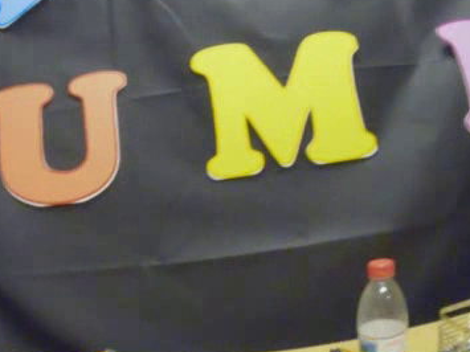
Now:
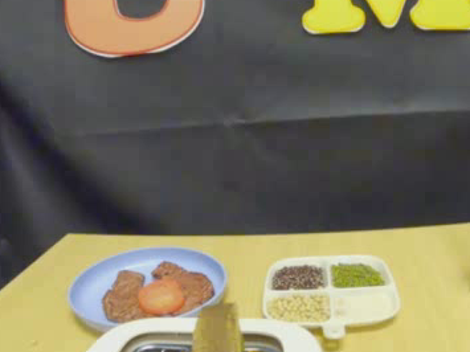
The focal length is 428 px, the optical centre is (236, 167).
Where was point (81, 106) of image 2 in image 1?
[16, 246]
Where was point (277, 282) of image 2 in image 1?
out of view
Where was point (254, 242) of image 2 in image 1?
out of view
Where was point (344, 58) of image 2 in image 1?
[248, 198]
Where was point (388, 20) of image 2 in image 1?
[286, 160]
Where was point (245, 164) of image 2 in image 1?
[162, 299]
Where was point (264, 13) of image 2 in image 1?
[173, 163]
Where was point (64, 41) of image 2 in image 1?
out of view
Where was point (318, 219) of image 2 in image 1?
[235, 343]
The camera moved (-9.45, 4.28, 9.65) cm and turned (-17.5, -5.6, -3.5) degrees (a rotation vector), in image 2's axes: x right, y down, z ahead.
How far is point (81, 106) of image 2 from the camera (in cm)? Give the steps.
In image 1: (16, 246)
Lens distortion: too large to triangulate
Depth ≈ 78.6 cm
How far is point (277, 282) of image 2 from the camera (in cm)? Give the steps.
In image 1: out of view, so can't triangulate
Depth ≈ 52.5 cm
